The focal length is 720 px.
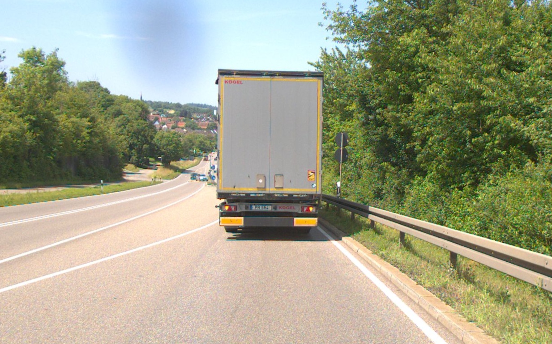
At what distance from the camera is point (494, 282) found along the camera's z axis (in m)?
11.1

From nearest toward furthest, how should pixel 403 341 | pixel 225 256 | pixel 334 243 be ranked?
1. pixel 403 341
2. pixel 225 256
3. pixel 334 243

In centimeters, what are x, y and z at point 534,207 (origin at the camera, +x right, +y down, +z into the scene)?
(487, 63, 1350)

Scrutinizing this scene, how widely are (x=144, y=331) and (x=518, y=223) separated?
31.0 ft

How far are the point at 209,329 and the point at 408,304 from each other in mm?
2694

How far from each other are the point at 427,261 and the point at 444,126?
835cm

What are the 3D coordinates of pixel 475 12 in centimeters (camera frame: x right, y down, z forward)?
(513, -390, 1846)

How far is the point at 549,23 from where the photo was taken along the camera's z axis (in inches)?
766

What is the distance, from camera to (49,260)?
13.0m

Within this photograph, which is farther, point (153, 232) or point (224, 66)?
point (153, 232)

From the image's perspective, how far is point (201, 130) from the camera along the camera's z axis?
1718cm

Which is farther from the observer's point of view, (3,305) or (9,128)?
(9,128)

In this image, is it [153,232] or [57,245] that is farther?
[153,232]

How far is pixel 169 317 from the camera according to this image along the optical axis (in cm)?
789

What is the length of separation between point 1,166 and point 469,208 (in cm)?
5007

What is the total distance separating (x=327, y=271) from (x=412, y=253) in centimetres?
251

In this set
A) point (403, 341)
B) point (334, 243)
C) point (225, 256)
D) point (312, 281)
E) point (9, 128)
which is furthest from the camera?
point (9, 128)

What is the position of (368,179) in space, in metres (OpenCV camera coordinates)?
(4.56, 0.35, 35.49)

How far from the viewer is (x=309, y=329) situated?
24.1 ft

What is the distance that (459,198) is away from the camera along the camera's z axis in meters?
19.0

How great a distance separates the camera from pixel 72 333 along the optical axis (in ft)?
22.8

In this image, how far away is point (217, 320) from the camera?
7755 millimetres

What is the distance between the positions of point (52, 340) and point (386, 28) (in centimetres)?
1921
